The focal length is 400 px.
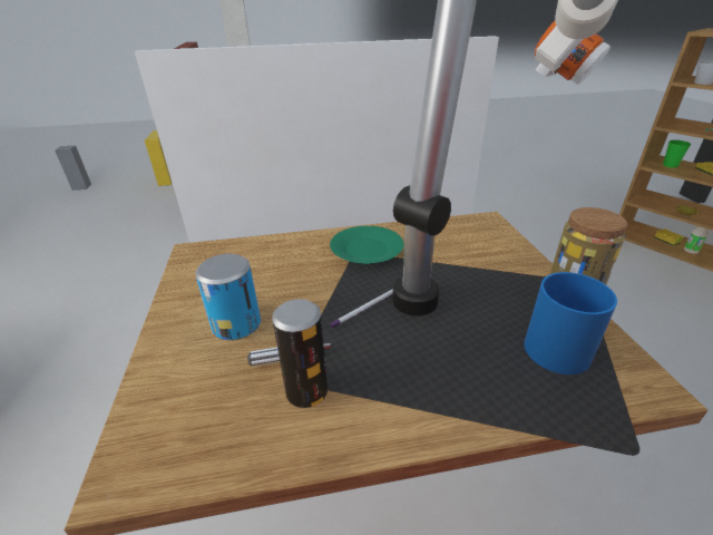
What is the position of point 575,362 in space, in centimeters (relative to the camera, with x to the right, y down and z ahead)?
(28.1, 12.2, 52.0)

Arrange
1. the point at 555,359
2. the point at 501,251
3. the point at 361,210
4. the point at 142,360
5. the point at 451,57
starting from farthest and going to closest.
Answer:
the point at 361,210 → the point at 501,251 → the point at 142,360 → the point at 555,359 → the point at 451,57

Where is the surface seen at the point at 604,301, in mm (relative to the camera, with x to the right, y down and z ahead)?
(320, 44, 523)

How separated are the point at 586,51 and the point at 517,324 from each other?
47.8 cm

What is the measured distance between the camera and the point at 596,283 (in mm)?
530

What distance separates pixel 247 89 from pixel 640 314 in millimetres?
1669

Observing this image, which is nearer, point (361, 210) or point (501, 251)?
point (501, 251)

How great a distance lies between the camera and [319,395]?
49.0 cm

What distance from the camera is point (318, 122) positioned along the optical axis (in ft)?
2.94

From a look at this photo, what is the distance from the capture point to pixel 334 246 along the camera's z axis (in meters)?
0.79

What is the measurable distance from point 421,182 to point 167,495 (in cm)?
45.9

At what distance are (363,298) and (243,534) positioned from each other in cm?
73.6

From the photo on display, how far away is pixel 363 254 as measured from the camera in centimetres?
78.1

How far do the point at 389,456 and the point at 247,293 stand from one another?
0.934 feet

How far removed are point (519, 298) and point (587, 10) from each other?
418mm

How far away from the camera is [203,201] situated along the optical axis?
3.109ft

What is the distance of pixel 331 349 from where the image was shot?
1.900ft

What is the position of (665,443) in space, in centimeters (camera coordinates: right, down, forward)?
(88.9, 50.5, 116.5)

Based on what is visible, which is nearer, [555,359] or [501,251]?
[555,359]

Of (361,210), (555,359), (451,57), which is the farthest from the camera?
(361,210)

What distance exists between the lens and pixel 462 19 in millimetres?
444

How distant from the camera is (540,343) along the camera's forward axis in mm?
533

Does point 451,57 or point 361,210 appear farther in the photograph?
point 361,210
